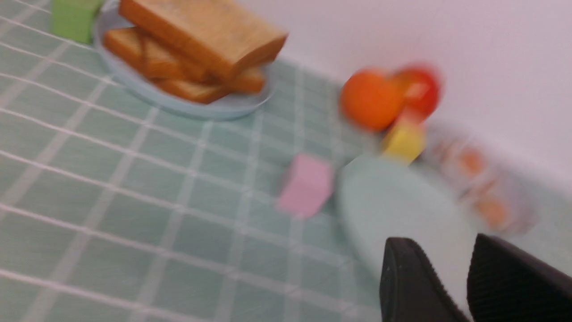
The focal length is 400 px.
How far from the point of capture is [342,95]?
0.511 metres

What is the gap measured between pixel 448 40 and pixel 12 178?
0.529 metres

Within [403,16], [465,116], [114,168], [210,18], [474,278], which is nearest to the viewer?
[474,278]

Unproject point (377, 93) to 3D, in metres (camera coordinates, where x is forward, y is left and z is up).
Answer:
(0.484, -0.106, 0.087)

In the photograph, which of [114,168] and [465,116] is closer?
[114,168]

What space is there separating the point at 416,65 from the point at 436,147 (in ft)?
0.367

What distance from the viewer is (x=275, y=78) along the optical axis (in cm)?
50.1

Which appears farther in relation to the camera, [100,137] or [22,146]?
[100,137]

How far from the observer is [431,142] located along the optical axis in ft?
1.769

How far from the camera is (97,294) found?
226 millimetres

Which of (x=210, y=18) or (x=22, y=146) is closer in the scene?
(x=22, y=146)

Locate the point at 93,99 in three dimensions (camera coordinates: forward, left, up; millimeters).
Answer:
(341, 164, 56)

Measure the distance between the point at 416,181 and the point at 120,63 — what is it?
0.330 metres

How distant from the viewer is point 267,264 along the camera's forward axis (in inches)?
11.53

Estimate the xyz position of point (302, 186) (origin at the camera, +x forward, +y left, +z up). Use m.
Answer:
(0.332, -0.011, -0.017)

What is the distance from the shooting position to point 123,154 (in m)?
0.309

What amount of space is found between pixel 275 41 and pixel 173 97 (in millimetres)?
121

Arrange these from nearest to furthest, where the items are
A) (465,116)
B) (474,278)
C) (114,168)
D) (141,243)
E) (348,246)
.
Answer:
(474,278)
(141,243)
(114,168)
(348,246)
(465,116)

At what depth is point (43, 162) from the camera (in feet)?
0.903

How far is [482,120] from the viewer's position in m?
0.643

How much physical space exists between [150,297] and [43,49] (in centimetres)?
26.1

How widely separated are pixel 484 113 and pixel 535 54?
0.107m

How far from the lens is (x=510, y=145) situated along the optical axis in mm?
668
